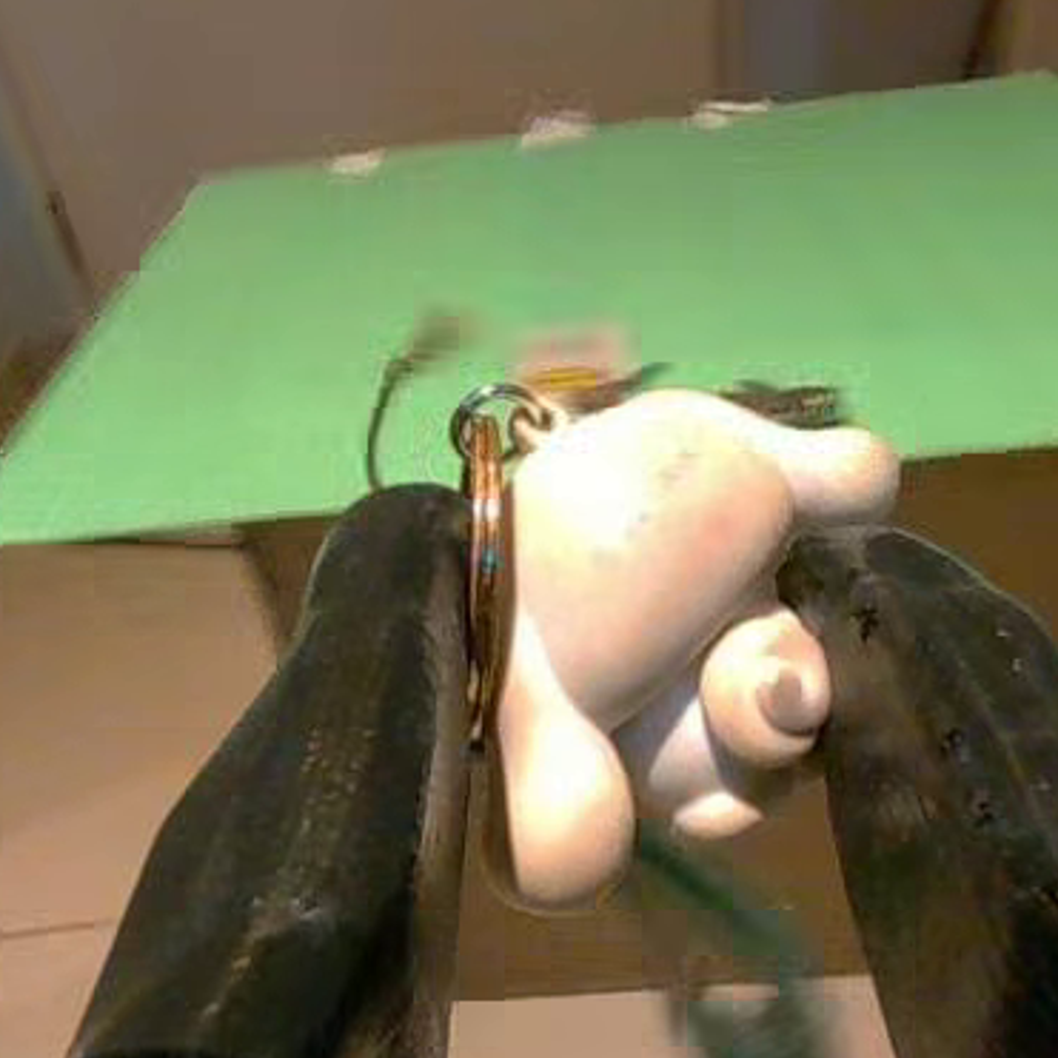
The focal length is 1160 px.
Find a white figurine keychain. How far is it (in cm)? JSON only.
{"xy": [665, 517], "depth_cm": 9.2}
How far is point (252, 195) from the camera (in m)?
0.829
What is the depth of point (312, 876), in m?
0.058
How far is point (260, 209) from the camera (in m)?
0.800
